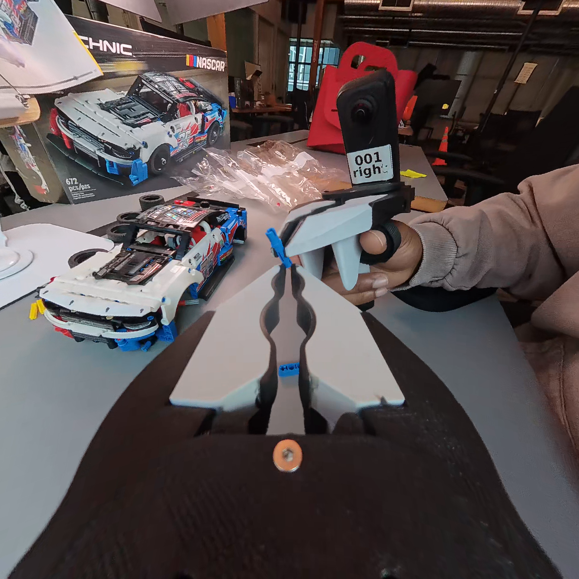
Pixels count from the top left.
**What is the distance between the camera and the surface at 444,548? Report lengths in meters.**
Roughly 0.039 m.

**I'm trying to tell which is farther from the camera, the surface at 253,257 or the surface at 565,48.**
The surface at 565,48 sits farther back.

**Check: the surface at 385,334 nearer than 0.17 m to camera? Yes or no?**
yes

**Need depth of the surface at 30,343 from the camera. Report lengths in meters.**
The surface at 30,343 sits about 0.220 m away.

**Estimate how far the surface at 545,295 lies from the surface at 565,48 in the physical scene. Report lengths in meters.**
~7.438 m

**What's the camera depth reading for the surface at 545,295? Report lengths in meters.**
Its depth is about 0.306 m.

**What's the range from the camera to the surface at 391,20? Report lengths in meters.**
The surface at 391,20 sits about 4.903 m away.

**Measure the surface at 391,20 to the surface at 253,257, straight line. Report lengths in meters.**
My estimate is 7.336 m.

